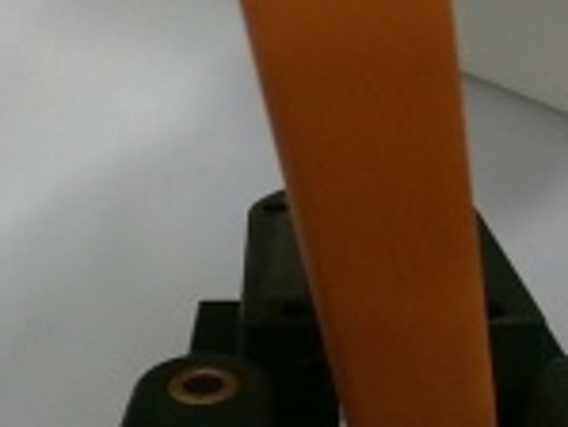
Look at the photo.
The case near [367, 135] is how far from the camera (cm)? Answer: Looks like 6.4 cm.
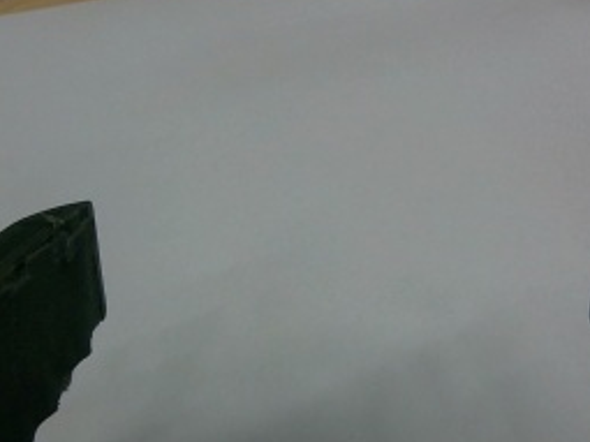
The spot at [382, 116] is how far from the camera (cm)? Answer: Looks like 26.2 cm.
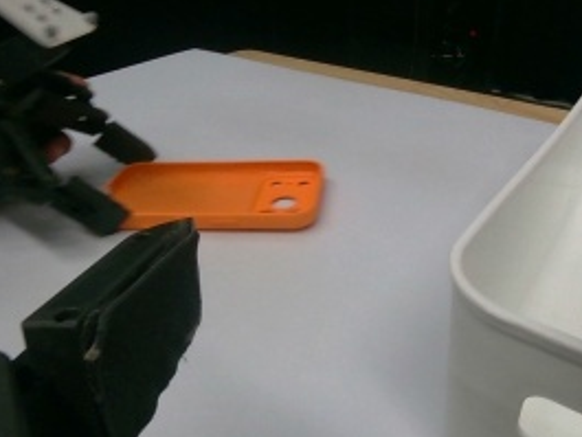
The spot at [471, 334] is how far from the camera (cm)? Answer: Looks like 11.3 cm.
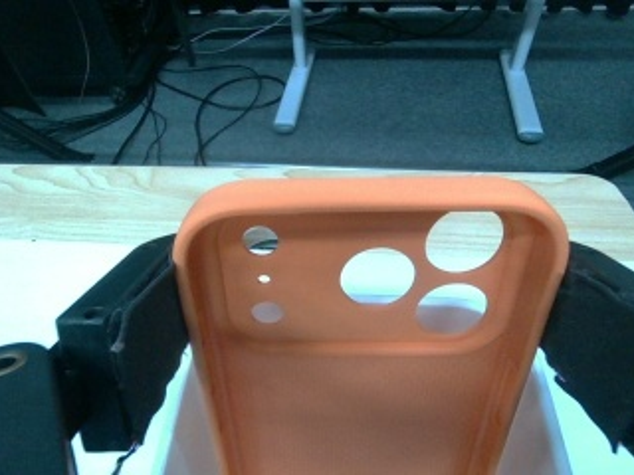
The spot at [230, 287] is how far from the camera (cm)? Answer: Looks like 9.3 cm.
